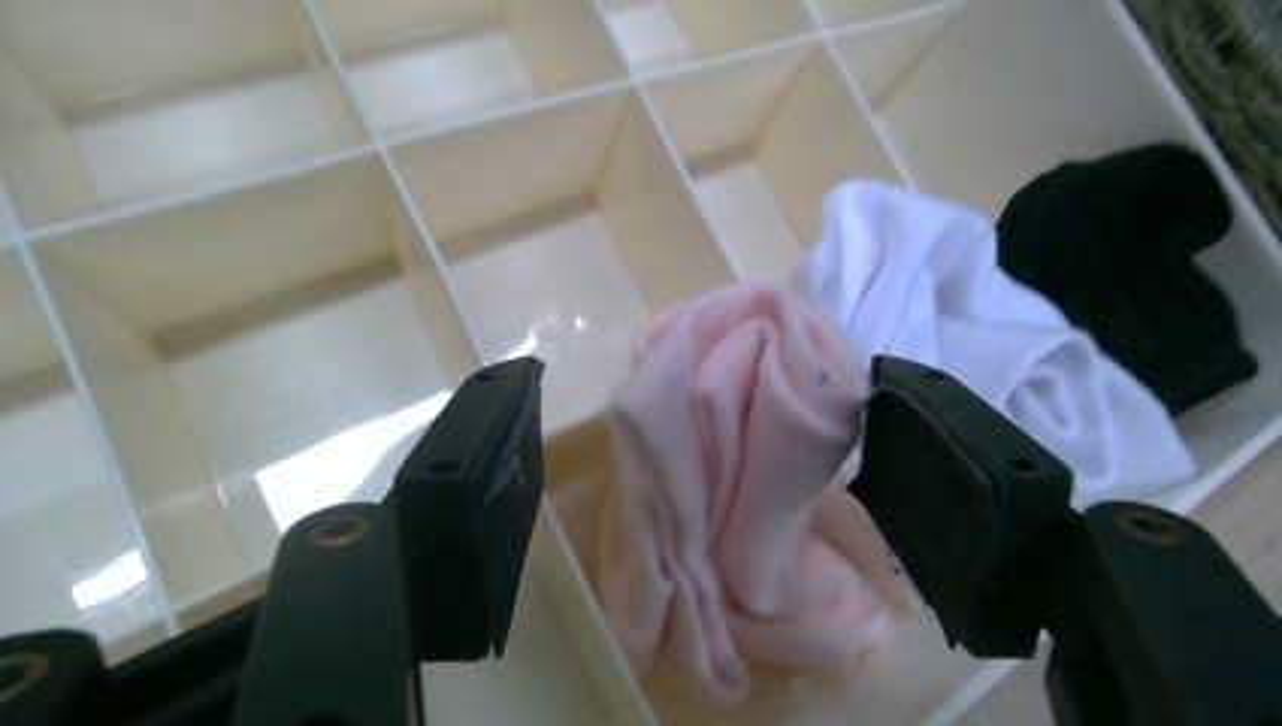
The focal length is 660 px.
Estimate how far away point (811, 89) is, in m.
0.176
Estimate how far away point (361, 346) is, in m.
0.159
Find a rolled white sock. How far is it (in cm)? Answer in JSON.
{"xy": [969, 325], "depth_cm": 14.8}
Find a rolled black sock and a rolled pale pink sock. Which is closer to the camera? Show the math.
Rolled black sock: pixel (1129, 264), depth ≈ 15.6 cm
Rolled pale pink sock: pixel (742, 485), depth ≈ 9.5 cm
Compare the depths: 9.5 < 15.6
Answer: rolled pale pink sock
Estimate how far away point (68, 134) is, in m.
0.151
